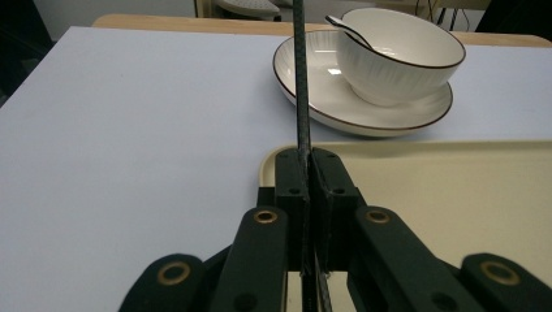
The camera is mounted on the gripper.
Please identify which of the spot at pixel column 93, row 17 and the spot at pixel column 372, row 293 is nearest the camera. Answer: the spot at pixel column 372, row 293
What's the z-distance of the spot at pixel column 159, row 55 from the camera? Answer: roughly 328 mm
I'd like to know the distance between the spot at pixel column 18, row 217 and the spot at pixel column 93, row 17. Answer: roughly 1366 mm
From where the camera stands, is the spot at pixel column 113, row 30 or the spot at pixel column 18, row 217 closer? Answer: the spot at pixel column 18, row 217
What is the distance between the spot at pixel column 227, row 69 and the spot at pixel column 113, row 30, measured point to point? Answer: roughly 167 mm
